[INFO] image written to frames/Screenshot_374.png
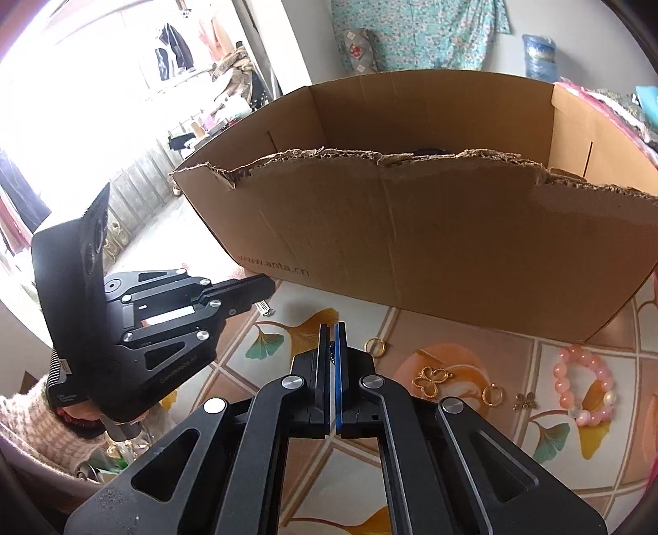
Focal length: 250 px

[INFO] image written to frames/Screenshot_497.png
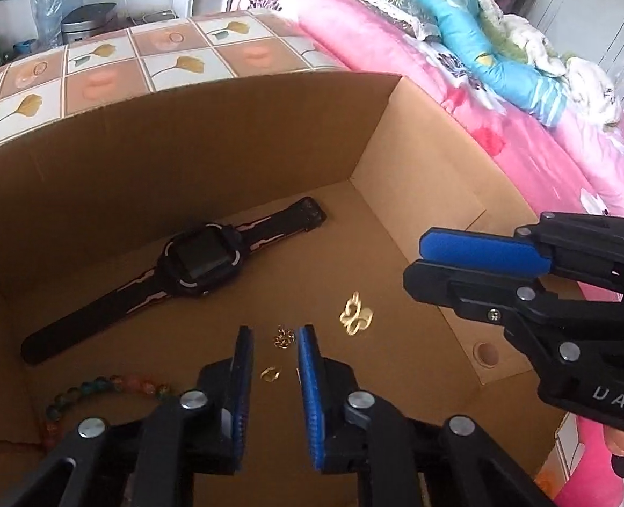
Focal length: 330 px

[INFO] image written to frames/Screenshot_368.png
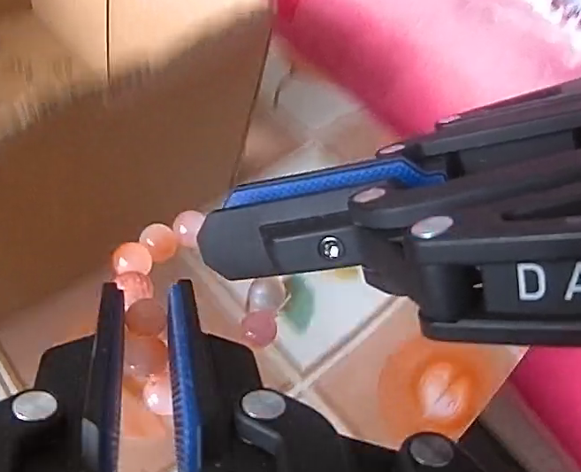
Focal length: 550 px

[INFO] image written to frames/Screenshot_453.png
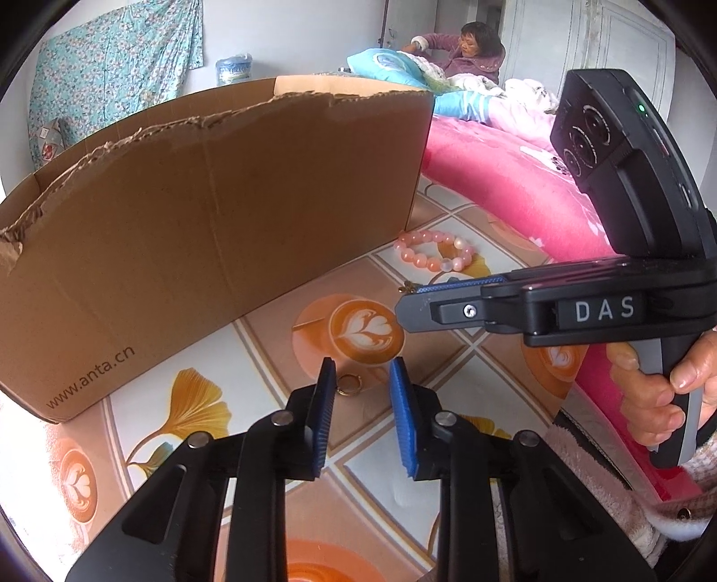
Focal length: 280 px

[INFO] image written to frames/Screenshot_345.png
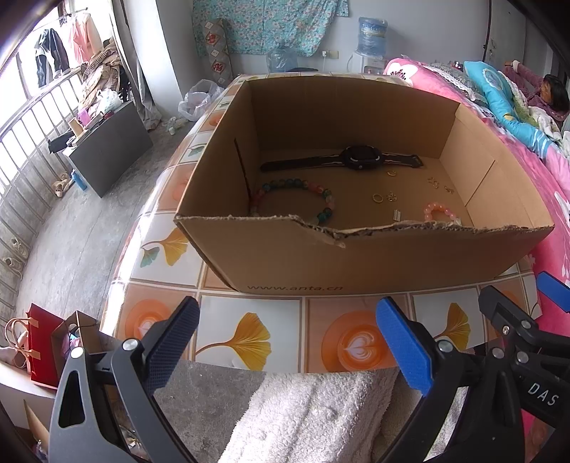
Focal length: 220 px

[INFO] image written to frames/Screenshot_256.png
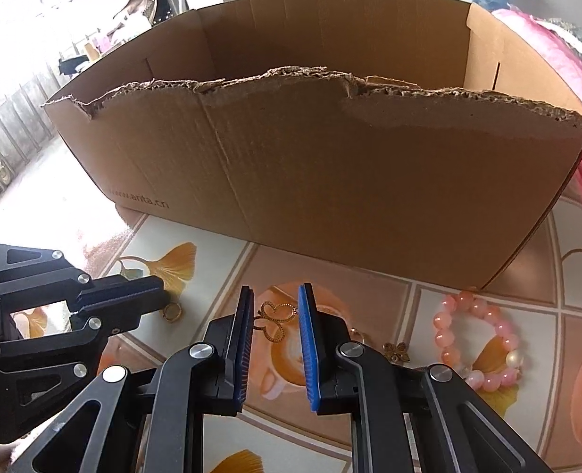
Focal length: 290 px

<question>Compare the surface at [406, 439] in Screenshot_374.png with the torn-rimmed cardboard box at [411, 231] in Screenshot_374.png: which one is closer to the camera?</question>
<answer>the surface at [406, 439] in Screenshot_374.png</answer>
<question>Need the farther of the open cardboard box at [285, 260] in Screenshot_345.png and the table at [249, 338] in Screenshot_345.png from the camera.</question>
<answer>the table</answer>
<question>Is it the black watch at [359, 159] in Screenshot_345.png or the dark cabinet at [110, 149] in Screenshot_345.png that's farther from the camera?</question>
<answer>the dark cabinet</answer>
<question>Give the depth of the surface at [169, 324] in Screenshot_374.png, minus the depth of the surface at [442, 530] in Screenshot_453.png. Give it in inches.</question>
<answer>3.3 inches</answer>
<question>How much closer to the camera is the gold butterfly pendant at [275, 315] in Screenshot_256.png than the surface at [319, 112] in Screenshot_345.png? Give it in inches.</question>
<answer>4.1 inches</answer>
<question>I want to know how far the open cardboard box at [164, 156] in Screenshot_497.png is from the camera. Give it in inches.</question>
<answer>6.2 inches</answer>
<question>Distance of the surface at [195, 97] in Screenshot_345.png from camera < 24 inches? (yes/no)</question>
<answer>no</answer>
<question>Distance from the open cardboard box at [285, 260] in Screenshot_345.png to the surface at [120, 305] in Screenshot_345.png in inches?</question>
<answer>8.0 inches</answer>
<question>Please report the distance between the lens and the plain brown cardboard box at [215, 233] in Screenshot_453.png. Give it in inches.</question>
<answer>4.1 inches</answer>
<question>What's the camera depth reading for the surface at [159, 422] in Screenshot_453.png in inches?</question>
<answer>3.9 inches</answer>
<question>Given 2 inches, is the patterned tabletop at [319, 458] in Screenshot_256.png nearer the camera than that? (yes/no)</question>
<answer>no</answer>
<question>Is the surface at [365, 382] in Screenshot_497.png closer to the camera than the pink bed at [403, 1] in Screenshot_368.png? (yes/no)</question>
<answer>yes</answer>
